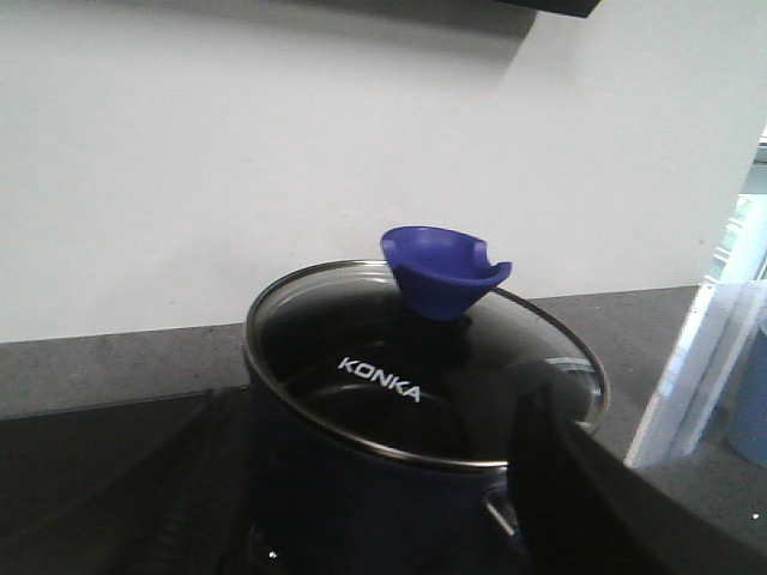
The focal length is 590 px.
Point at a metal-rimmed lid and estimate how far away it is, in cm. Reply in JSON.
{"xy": [420, 389], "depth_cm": 23.3}
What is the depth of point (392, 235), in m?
0.27
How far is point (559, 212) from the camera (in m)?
0.64
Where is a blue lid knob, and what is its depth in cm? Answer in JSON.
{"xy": [433, 282], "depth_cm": 24.1}
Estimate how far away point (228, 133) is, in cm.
46.3
